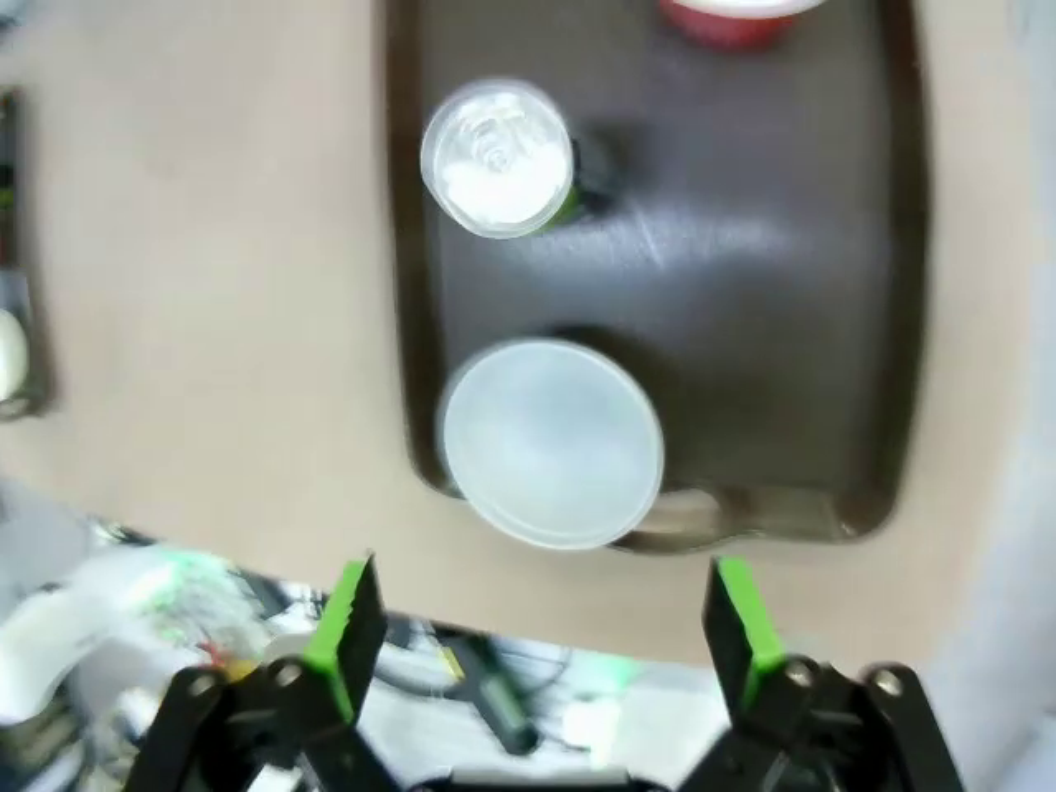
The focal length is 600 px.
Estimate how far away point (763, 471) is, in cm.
32.4
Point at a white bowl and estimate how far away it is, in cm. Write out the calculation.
Pixel: (551, 438)
Edge pixels: (441, 445), (662, 445)
Size in the image = 662 - 441 = 221 px
Real size: about 11.8 cm
Depth = focal length * real size / size in the image = 600 * 11.8 / 221 = 32.0 cm
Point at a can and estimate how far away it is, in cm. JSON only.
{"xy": [500, 157], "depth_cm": 19.5}
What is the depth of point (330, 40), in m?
0.32
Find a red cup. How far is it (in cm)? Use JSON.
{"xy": [728, 32], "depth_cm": 22.6}
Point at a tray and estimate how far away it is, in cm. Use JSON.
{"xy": [749, 273], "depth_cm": 29.2}
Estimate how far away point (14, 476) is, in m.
0.66
